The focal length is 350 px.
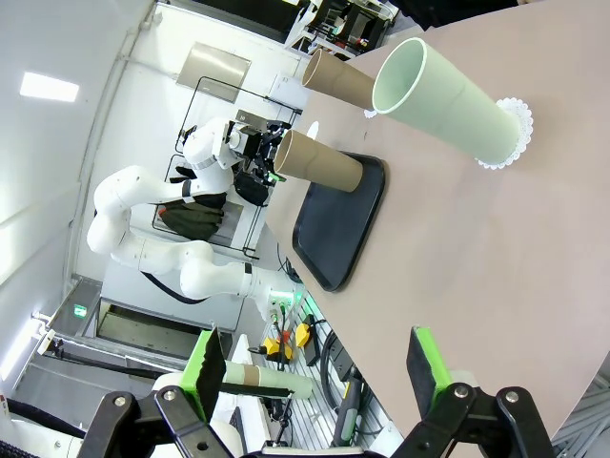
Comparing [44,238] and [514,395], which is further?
[44,238]

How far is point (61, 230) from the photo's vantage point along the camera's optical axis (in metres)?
3.351

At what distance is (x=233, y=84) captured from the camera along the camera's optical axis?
3990mm

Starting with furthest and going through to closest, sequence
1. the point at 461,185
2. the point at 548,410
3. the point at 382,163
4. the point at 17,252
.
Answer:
the point at 17,252
the point at 382,163
the point at 461,185
the point at 548,410

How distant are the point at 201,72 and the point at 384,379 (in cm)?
432.0

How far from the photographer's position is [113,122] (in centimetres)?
372.6

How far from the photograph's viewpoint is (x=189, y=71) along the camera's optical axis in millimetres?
3803

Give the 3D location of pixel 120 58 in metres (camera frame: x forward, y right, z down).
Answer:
(3.357, -2.231, -2.158)

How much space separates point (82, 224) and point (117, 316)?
1705 millimetres

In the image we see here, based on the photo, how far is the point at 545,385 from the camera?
23.3 centimetres

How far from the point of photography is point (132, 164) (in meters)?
3.932

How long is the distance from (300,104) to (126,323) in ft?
13.801

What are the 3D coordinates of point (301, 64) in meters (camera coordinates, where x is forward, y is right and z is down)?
(4.138, -0.054, -2.263)

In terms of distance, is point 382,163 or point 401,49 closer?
point 401,49

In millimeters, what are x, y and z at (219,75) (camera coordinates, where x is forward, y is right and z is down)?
(3914, -1075, -2023)

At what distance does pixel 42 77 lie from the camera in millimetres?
1841

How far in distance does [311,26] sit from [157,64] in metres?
2.140

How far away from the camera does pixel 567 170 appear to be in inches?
10.42

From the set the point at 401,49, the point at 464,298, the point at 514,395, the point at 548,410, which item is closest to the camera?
the point at 514,395

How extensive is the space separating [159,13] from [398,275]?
4633 mm

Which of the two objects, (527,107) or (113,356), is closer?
(527,107)

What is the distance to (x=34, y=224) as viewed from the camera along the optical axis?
257.1cm

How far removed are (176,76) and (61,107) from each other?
66.41 inches
